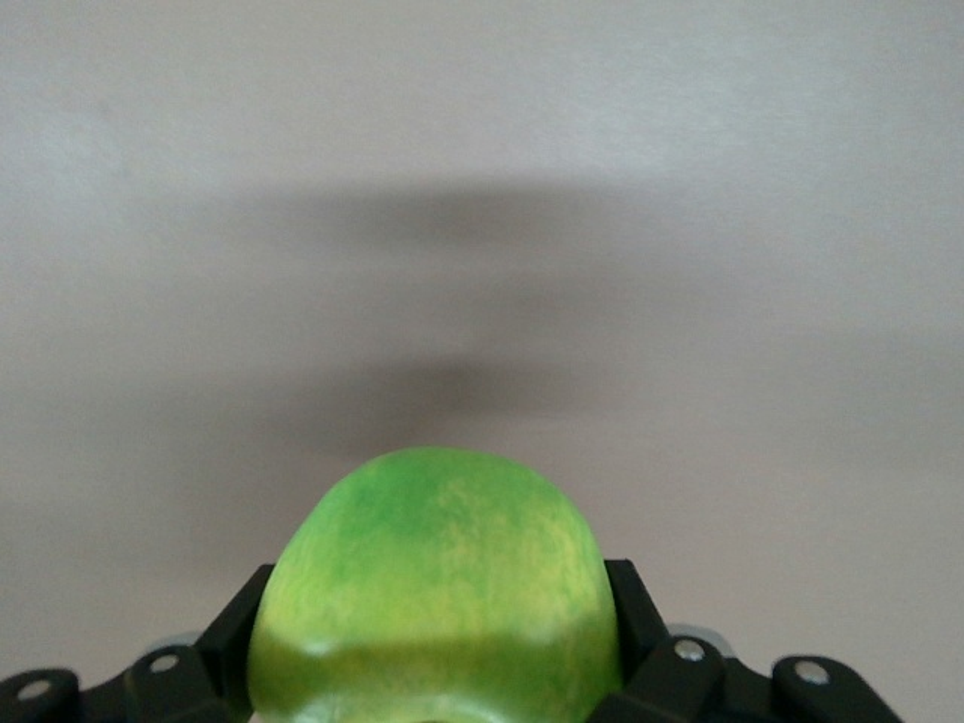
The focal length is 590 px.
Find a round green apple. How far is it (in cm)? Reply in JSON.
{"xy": [440, 594], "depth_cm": 10.8}
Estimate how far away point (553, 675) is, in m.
0.11
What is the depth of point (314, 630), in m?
0.11
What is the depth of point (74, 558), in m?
0.43
